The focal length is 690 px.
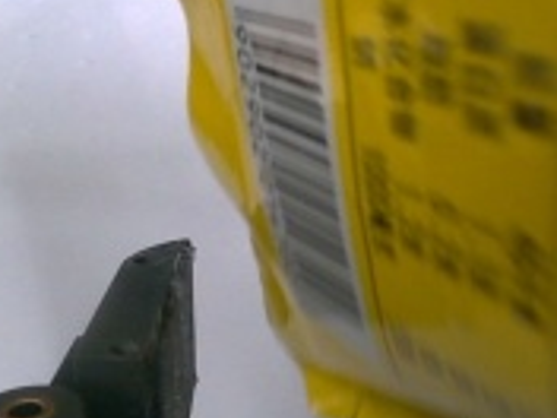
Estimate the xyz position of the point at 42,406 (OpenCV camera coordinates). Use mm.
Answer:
(-25, 21, 69)

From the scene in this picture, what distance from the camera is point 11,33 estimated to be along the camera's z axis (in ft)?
0.888

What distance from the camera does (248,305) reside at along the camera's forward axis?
0.177m

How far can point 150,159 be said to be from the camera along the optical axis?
217mm

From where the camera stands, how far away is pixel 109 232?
0.198 metres

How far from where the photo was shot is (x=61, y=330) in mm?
176

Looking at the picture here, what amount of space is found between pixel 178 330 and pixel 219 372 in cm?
7.6

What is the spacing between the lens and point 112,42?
0.260 m

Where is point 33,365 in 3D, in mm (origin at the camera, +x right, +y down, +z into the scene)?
(-62, 40, 170)

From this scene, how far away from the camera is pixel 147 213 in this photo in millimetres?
202

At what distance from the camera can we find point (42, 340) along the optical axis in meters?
0.175

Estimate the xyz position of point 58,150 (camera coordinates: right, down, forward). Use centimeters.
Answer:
(-7.1, -1.9, 22.4)

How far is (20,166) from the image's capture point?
0.220 metres

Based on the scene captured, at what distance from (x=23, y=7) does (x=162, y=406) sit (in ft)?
0.803
